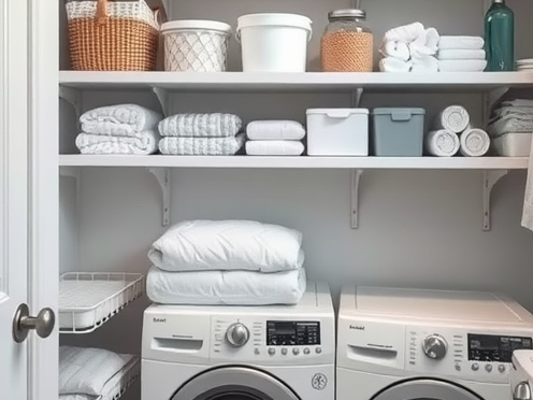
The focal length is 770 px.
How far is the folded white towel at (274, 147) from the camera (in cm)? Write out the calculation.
Edges: (244, 148), (304, 148)
Physical size ≈ 18.2 cm
Size in the image = 304 − 244 = 60 px
Distance from the camera = focal length × physical size / size in the image = 770 × 18.2 / 60 = 233.6 cm
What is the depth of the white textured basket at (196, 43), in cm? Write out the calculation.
Edges: (160, 34), (232, 34)
Physical size ≈ 21.6 cm
Size in the image = 232 − 160 = 72 px
Distance from the camera = focal length × physical size / size in the image = 770 × 21.6 / 72 = 231.0 cm
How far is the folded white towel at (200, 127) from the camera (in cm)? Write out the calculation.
Edges: (158, 125), (243, 125)
Physical size ≈ 25.9 cm
Size in the image = 243 − 158 = 85 px
Distance from the camera = focal length × physical size / size in the image = 770 × 25.9 / 85 = 234.6 cm
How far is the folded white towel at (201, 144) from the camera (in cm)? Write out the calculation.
Edges: (158, 147), (243, 145)
Physical size ≈ 25.8 cm
Size in the image = √((243 − 158)² + (147 − 145)²) = 85 px
Distance from the camera = focal length × physical size / size in the image = 770 × 25.8 / 85 = 233.7 cm
